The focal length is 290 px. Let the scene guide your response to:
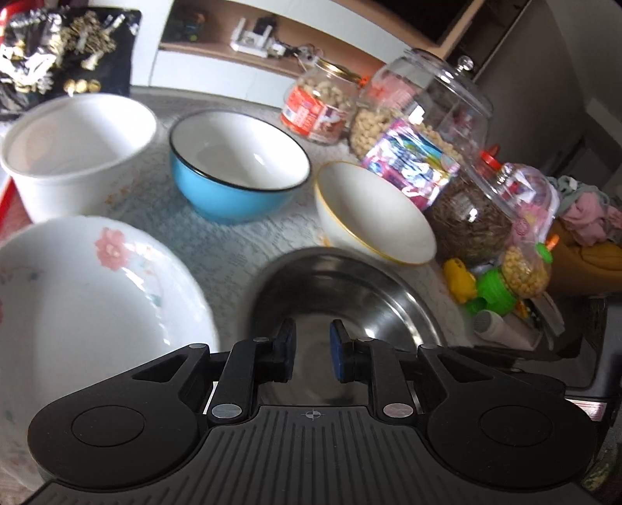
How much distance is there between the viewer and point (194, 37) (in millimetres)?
1166

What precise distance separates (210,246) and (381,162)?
28.6 centimetres

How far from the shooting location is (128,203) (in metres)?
0.237

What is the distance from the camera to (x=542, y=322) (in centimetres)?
45.7

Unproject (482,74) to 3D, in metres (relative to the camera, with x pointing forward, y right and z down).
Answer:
(1.924, 1.551, -1.655)

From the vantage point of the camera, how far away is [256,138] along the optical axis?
30.4 centimetres

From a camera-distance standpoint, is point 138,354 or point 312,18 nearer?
point 138,354

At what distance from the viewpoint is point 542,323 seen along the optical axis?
0.457 metres

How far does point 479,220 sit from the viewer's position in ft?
1.214

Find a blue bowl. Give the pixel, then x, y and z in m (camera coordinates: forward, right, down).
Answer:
[233,194], at (0.217, -0.061, -0.048)

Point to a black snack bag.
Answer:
(66, 51)

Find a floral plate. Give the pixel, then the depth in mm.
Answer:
[97,303], 165 mm

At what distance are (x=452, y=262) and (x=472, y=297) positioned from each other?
61 millimetres

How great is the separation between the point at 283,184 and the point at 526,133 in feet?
13.168

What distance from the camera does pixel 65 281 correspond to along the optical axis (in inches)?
6.15

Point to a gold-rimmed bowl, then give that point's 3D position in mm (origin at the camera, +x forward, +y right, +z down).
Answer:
(369, 218), at (366, 74, -49)

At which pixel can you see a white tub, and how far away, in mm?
(78,155), 220 mm

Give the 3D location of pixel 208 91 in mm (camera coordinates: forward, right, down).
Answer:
(1368, -581, -922)

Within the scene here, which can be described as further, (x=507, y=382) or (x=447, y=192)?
(x=447, y=192)

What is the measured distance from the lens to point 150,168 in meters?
0.279

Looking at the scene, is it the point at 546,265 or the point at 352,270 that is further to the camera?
the point at 546,265

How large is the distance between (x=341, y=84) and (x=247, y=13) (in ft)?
4.891
